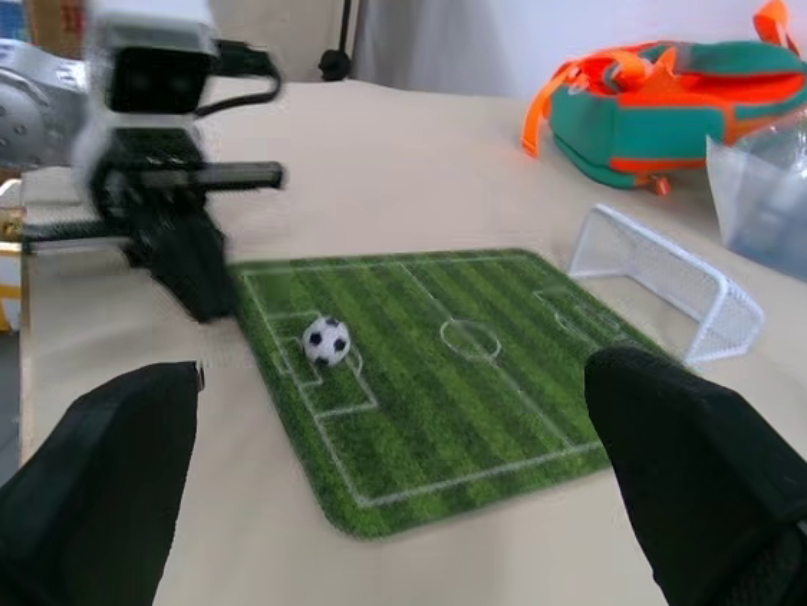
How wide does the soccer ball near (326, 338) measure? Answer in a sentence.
I'd put it at 0.021 metres.
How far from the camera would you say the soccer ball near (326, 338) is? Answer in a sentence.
That's 0.256 metres.
